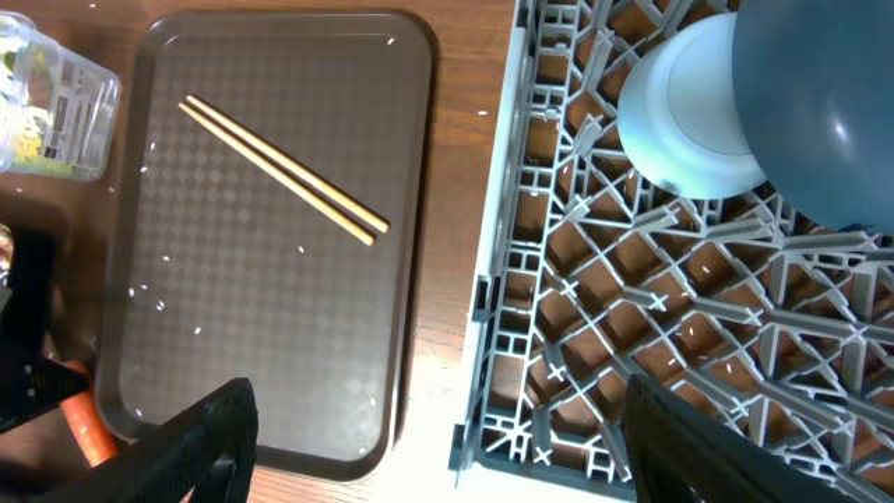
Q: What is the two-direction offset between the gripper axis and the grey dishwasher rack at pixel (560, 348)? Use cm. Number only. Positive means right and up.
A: 9.3, -15.3
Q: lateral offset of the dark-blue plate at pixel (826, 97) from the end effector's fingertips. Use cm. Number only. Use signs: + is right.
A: 19.6
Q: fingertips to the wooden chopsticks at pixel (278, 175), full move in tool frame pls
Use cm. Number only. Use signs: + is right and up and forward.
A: -15.3, -4.0, 33.4
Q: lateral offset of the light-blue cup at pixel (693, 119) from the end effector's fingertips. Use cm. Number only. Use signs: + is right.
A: 14.7
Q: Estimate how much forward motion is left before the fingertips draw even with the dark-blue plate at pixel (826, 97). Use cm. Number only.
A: 17.3
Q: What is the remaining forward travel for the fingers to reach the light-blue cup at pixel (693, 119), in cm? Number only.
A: 20.4
